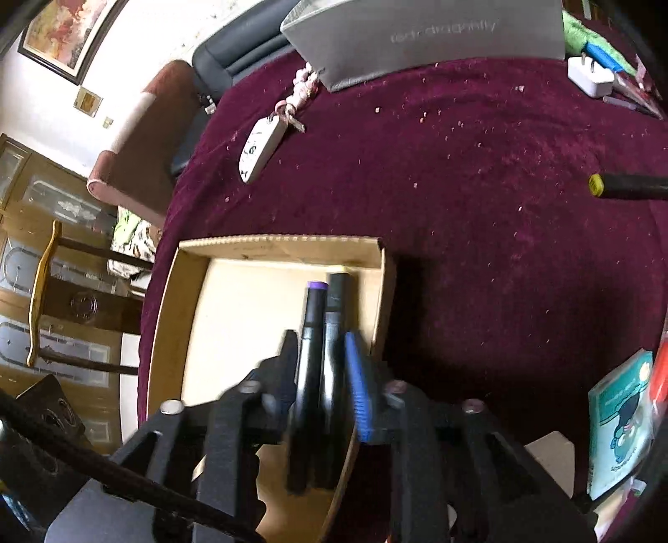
Is the gap between the camera and the surface at (231,449) smaller than 30 mm? Write 1 for yes and 0 for no. -> 0
Say the depth of the surface at (436,173). I need it in millimeters. -> 148 mm.
What distance is the surface at (208,118) from the camera at, in millimeters? -> 1011 mm or so.
I'd like the distance from the camera to the surface at (163,185). I need it in millimeters. -> Approximately 1033 mm.
